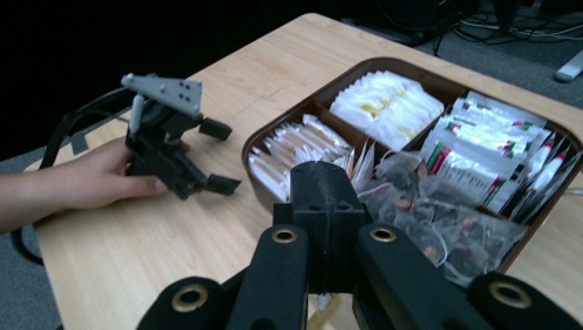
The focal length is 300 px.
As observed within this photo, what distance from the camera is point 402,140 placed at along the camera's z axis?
34.1 centimetres

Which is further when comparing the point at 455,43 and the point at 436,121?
the point at 455,43

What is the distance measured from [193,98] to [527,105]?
42.7 cm

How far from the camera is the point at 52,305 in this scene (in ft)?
3.102

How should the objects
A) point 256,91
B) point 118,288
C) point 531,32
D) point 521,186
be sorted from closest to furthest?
point 521,186 → point 118,288 → point 256,91 → point 531,32

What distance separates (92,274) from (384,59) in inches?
17.02

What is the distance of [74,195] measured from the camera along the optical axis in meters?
0.317

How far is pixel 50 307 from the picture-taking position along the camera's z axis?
0.944 m

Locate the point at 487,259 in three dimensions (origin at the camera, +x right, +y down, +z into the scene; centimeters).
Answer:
(14.8, 7.1, 22.3)

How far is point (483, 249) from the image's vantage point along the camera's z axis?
0.227 meters

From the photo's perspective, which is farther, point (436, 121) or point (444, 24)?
point (444, 24)

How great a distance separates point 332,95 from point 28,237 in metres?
1.329

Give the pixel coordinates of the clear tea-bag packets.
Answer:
(440, 227)

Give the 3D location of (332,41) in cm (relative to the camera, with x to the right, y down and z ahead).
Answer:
(7.7, -22.9, 55.5)

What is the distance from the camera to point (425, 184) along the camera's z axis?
270mm

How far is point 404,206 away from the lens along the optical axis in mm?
255

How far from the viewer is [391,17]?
1639 millimetres

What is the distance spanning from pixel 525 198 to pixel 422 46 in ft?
5.398
